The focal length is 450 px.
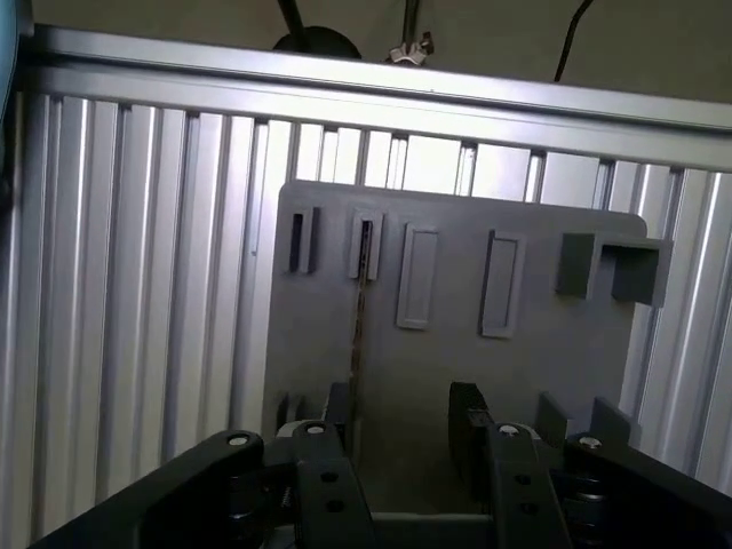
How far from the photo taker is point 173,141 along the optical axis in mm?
258

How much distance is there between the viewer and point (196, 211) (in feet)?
0.859

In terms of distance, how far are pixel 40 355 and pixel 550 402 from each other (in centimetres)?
30.2

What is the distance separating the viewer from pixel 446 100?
0.833 feet

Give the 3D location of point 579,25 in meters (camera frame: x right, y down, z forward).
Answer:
(0.456, -0.544, 0.959)

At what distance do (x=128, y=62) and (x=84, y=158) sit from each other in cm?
6.1

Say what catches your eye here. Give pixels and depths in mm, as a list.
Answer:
- ram (357, 310): 256 mm

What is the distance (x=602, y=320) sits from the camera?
255 mm

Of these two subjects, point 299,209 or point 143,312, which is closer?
point 299,209

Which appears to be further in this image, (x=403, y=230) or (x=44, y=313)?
(x=44, y=313)

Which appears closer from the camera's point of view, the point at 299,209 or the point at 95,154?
the point at 299,209

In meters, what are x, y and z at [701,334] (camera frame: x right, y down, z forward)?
(0.196, 0.032, 0.261)

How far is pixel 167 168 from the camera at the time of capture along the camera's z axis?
26.0 cm

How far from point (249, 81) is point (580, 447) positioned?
244 millimetres

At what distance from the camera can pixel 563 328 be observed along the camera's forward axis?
255 millimetres

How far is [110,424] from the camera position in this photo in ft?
0.905

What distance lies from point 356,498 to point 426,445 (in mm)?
194

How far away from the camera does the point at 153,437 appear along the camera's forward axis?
0.904 feet
